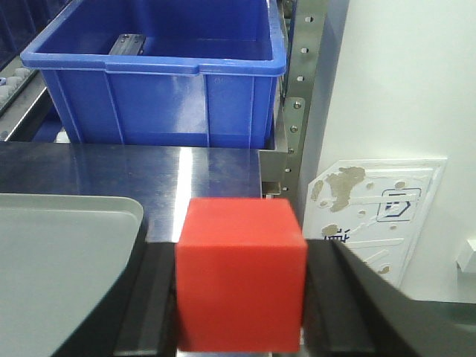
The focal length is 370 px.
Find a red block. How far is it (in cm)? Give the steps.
Location: (242, 248)
Edge pixels: (176, 274), (304, 275)
Span in pixels = sqrt((304 - 176)^2 + (275 - 274)^2) = 128 px
Physical span ≈ 3.1 cm
Depth = focal length * physical span / span in pixels = 370 * 3.1 / 128 = 9.0 cm
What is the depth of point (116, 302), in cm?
8.1
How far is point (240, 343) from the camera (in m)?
0.094
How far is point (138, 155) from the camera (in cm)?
53.9
